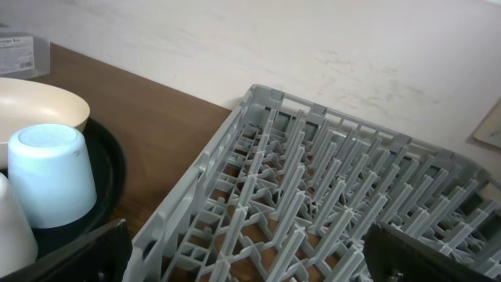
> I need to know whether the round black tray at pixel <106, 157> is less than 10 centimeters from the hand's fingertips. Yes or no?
No.
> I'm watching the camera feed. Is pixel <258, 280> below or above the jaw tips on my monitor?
Below.
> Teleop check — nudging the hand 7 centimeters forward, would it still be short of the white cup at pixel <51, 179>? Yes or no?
Yes.
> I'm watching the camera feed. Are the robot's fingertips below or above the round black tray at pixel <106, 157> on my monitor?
Below.
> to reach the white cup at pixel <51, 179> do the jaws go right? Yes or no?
No.
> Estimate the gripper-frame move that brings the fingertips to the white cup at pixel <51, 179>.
Left 18.1 centimeters; down 5.7 centimeters; forward 12.2 centimeters.
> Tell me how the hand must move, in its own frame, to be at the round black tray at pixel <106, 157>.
Left 20.3 centimeters; down 10.0 centimeters; forward 24.3 centimeters.
